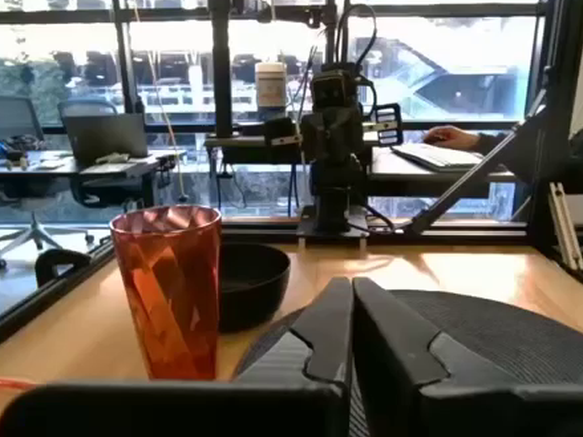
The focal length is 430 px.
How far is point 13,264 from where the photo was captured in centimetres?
294.6

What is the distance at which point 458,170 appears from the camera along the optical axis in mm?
995

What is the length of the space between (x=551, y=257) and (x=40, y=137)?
11.286ft

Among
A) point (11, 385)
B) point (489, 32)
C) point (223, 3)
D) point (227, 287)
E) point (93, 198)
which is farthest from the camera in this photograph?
point (489, 32)

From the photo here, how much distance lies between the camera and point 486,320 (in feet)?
1.621

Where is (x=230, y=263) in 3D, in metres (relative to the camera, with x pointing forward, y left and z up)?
(0.647, 0.091, -0.068)

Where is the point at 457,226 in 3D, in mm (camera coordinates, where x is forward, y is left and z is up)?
(804, -315, -15)

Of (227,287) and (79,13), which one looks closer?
(227,287)

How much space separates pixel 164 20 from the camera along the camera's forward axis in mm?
3214

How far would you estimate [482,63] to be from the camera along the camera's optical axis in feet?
10.308

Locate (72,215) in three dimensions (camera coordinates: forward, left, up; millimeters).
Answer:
(3324, 1670, 19)

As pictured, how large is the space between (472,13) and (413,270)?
3081 mm

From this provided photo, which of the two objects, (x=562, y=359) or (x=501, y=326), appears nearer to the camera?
(x=562, y=359)

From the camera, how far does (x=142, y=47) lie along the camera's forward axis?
3.276 metres

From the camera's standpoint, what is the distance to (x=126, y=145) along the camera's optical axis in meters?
2.248

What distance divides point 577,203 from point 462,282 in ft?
0.998

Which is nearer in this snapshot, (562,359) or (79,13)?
(562,359)

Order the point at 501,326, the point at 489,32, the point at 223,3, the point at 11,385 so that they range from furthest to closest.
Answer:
the point at 489,32, the point at 223,3, the point at 501,326, the point at 11,385

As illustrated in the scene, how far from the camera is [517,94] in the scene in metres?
3.196

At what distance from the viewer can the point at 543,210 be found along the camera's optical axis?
0.718 m

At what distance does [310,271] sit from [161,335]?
0.328m

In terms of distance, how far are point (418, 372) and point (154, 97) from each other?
11.800ft

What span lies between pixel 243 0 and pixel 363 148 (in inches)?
28.68
